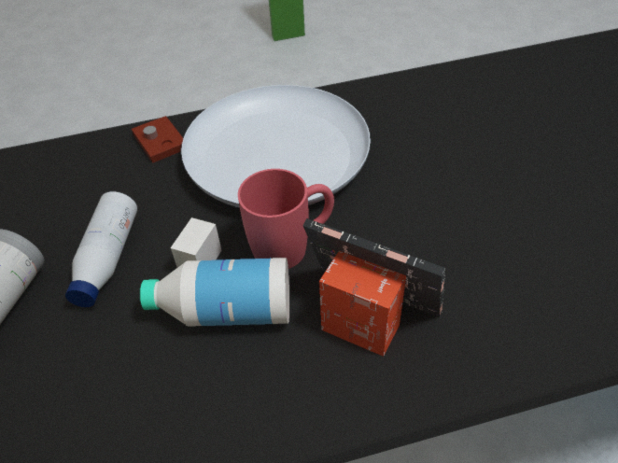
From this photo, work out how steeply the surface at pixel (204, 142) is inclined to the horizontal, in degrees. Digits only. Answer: 29
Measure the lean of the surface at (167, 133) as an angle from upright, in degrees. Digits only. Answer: 90
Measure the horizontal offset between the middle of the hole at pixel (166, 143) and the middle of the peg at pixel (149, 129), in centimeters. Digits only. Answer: 3
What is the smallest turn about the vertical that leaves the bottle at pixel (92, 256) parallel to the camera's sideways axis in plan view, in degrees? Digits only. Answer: 85
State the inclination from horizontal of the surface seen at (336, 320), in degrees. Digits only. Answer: 90
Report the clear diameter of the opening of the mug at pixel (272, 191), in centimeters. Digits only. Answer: 7
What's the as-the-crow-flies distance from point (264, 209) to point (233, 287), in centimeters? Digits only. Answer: 13
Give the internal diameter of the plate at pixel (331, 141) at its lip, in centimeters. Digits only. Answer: 24
